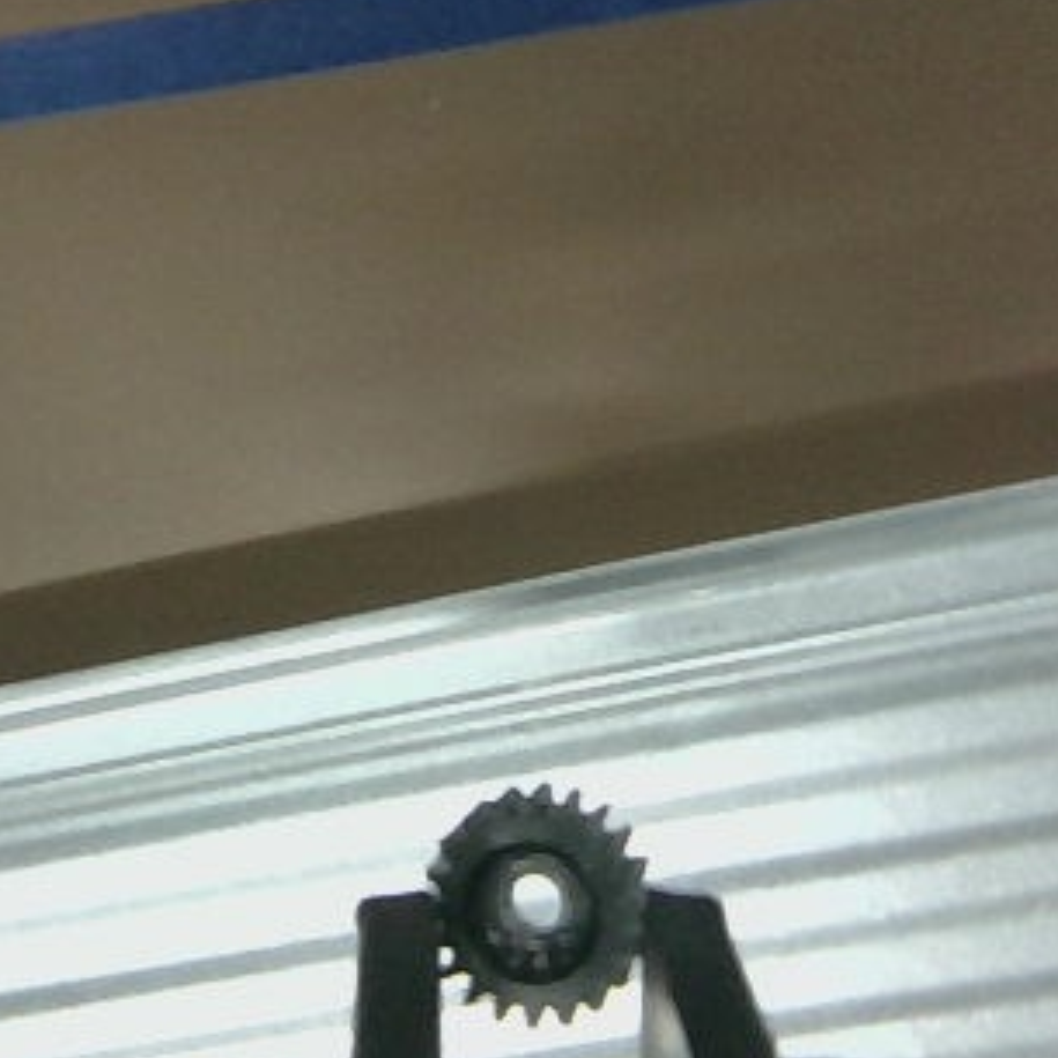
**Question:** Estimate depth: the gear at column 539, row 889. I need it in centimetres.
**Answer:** 16 cm

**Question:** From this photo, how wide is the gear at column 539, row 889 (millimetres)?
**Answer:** 20 mm

